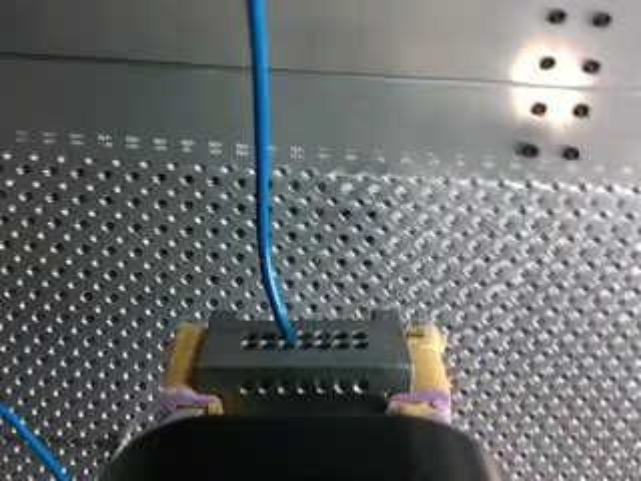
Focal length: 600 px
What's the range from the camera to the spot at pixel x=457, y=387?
Roughly 19.7 in.
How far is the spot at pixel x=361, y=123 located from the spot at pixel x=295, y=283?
Roughly 5.2 in.
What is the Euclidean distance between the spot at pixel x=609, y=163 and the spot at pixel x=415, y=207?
Roughly 5.5 in.
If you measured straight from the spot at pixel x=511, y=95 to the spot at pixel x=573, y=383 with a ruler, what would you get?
Roughly 9.6 in.
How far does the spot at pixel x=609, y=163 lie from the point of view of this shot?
Roughly 17.6 in.
